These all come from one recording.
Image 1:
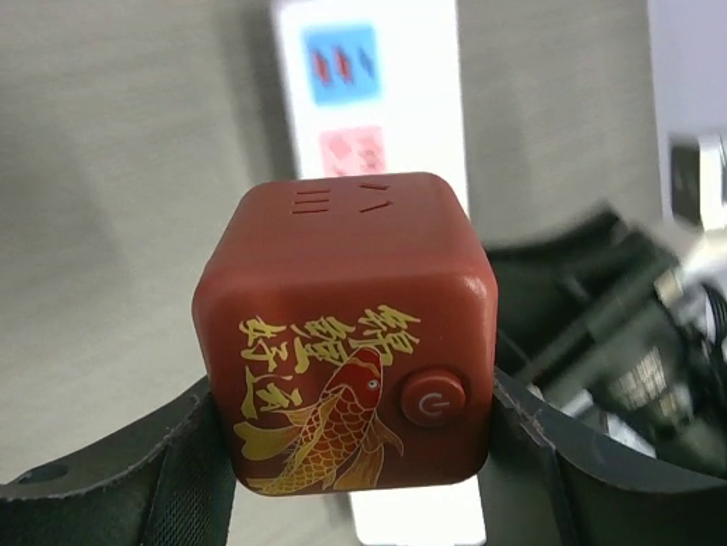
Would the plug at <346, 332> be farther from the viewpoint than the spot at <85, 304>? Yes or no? no
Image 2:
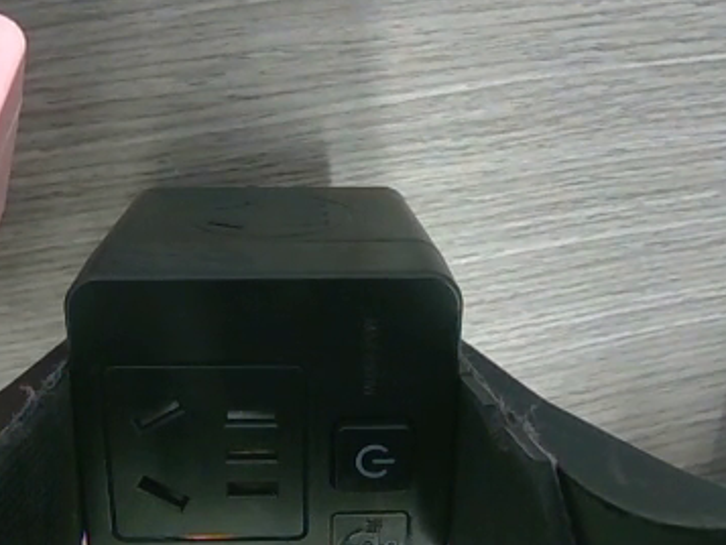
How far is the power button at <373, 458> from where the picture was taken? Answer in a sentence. From the lens, the power button at <373, 458> is about 12.3 cm away.
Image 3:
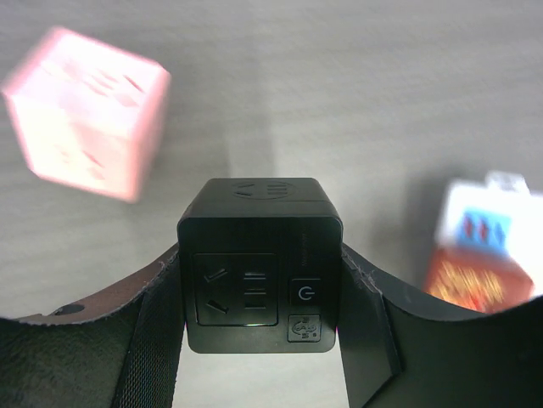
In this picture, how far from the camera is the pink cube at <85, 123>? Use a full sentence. The camera's distance to the pink cube at <85, 123> comes out to 15.5 cm.
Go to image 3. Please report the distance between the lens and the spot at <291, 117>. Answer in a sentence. The spot at <291, 117> has a depth from the camera of 25.8 cm.
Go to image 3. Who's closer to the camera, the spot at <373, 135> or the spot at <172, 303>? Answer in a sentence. Of the spot at <373, 135> and the spot at <172, 303>, the one in front from the camera's view is the spot at <172, 303>.
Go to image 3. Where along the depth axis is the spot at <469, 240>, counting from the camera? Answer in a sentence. In camera coordinates, the spot at <469, 240> has a depth of 23.8 cm.
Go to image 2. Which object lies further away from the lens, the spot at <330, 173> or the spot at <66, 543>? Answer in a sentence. For the spot at <330, 173> versus the spot at <66, 543>, the deeper object is the spot at <330, 173>.
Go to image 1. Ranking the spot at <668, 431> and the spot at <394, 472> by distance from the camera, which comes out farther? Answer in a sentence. Of the spot at <668, 431> and the spot at <394, 472>, the one farther from the camera is the spot at <668, 431>.
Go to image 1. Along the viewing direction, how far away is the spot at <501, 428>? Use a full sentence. The camera's distance to the spot at <501, 428> comes out to 10.2 cm.
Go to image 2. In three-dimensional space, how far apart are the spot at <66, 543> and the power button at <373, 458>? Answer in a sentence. The distance from the spot at <66, 543> to the power button at <373, 458> is 4.7 cm.
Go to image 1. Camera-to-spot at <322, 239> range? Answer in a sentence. The camera is separated from the spot at <322, 239> by 10.5 cm.
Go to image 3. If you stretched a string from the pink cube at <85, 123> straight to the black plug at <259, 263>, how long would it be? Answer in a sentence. Taking depth into account, the pink cube at <85, 123> and the black plug at <259, 263> are 10.7 cm apart.
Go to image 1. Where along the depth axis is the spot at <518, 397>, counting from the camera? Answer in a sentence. Measured from the camera, the spot at <518, 397> is 10.9 cm away.
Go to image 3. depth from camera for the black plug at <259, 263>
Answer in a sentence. Seen from the camera, the black plug at <259, 263> lies at a depth of 12.0 cm.
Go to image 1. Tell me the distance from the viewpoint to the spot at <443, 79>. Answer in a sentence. Measured from the camera, the spot at <443, 79> is 26.3 cm away.
